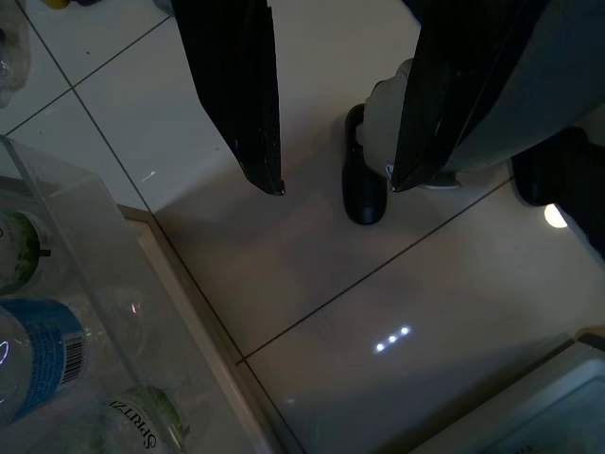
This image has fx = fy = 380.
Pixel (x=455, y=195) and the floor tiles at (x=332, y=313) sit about 11.4 inches from each other.
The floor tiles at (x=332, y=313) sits 24.8 inches from the camera.
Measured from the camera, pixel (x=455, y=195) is 24.7 inches away.
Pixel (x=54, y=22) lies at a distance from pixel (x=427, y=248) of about 30.6 inches.
